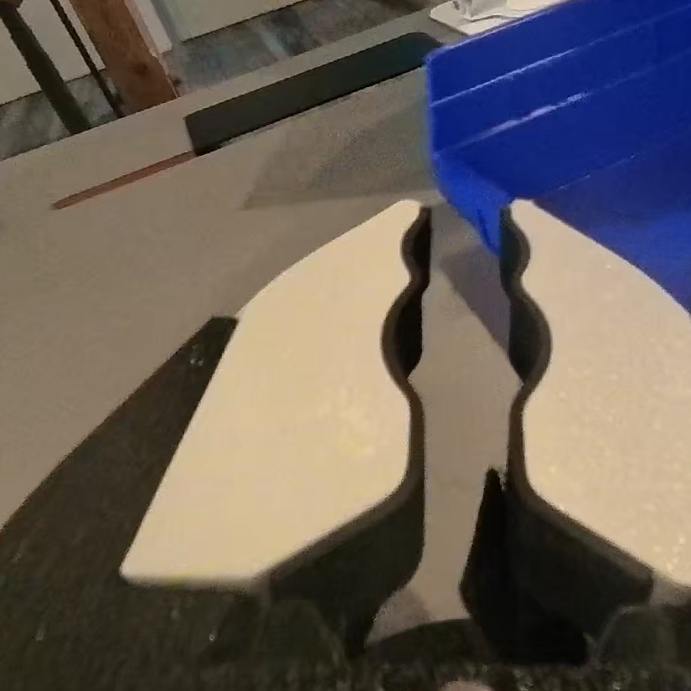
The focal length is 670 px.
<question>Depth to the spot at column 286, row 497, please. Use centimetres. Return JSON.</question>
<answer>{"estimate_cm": 7.6}</answer>
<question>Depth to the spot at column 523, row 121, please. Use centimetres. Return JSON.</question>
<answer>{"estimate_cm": 34.9}</answer>
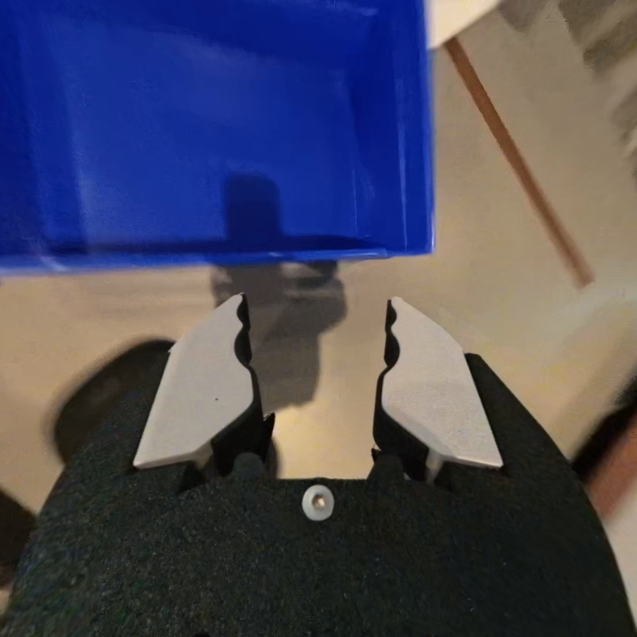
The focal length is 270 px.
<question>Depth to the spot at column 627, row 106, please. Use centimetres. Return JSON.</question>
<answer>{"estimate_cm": 133.4}</answer>
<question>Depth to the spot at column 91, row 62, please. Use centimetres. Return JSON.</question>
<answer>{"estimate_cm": 21.2}</answer>
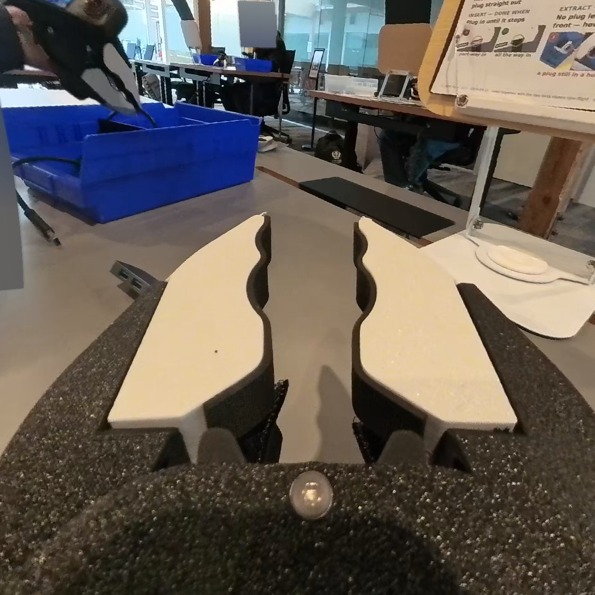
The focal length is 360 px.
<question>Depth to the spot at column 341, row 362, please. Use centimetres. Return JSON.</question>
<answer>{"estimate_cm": 26.1}</answer>
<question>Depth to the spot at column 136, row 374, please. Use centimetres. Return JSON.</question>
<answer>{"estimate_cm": 7.3}</answer>
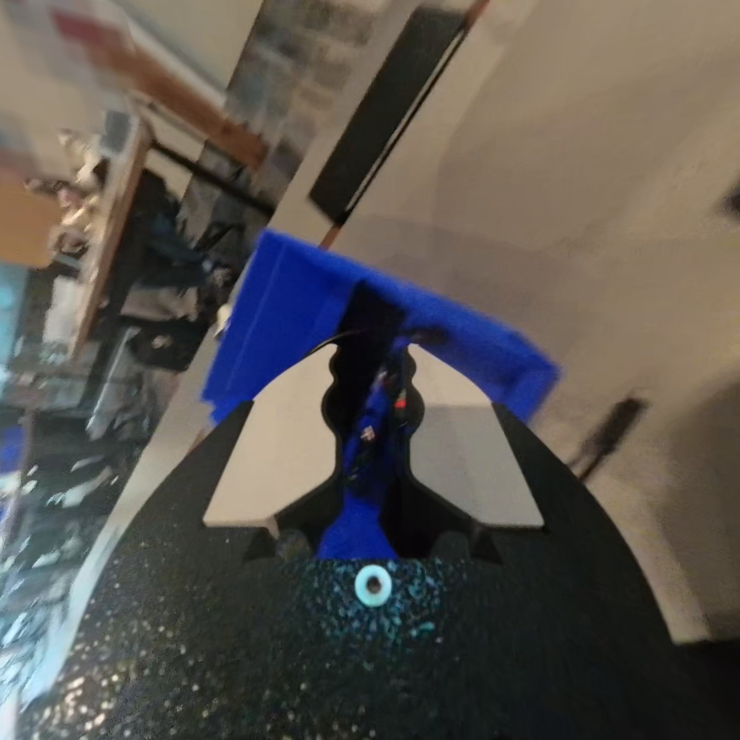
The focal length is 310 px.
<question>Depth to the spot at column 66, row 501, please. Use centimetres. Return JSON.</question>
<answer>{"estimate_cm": 304.0}</answer>
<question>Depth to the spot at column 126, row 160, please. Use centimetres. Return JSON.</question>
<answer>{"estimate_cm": 126.8}</answer>
